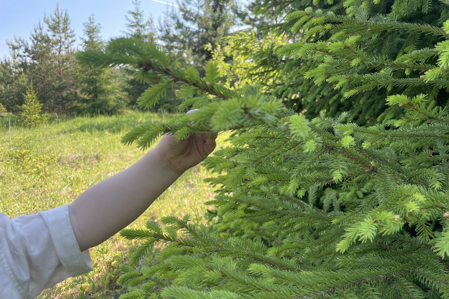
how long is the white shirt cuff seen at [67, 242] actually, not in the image ~105 mm
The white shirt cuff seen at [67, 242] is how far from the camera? ~478 mm
